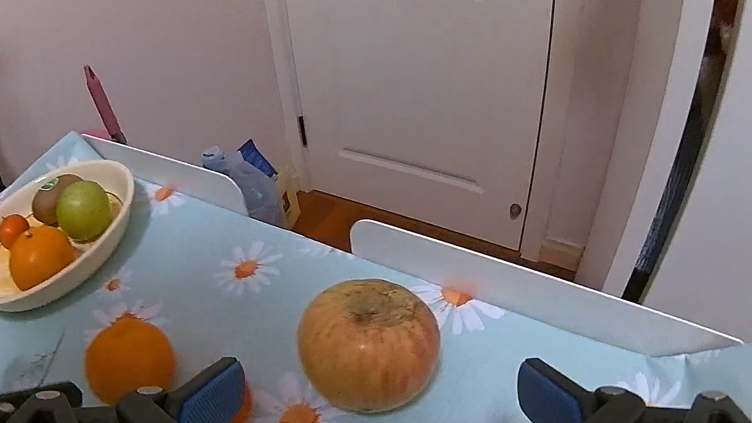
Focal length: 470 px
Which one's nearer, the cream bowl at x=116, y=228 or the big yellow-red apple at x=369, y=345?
The big yellow-red apple
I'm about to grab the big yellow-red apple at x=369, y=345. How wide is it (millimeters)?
72 millimeters
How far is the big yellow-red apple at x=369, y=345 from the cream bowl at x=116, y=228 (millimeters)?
250 millimeters
